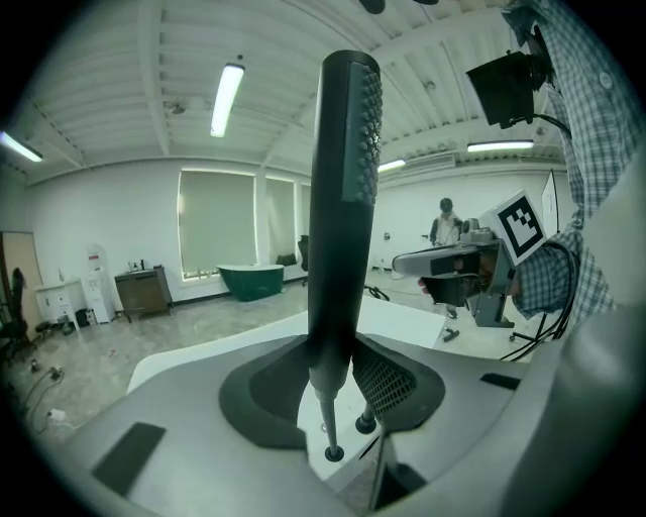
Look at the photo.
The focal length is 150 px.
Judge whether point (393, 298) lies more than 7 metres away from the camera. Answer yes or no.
No
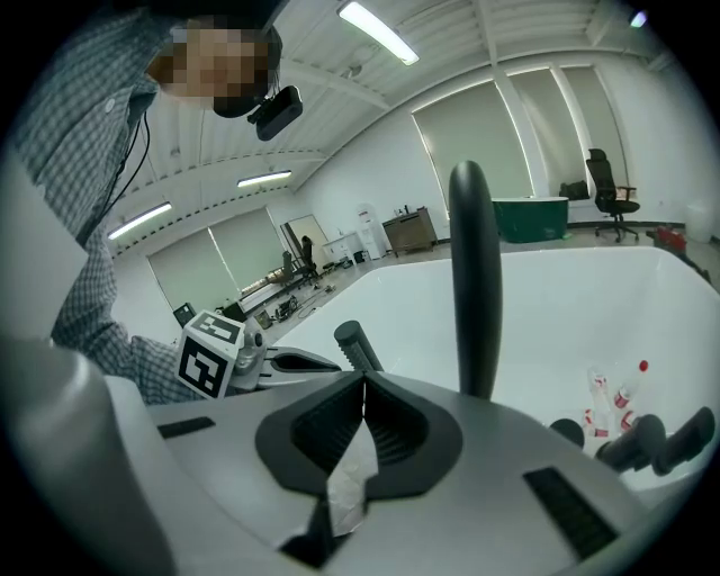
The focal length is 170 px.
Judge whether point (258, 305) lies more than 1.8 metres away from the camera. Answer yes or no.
Yes
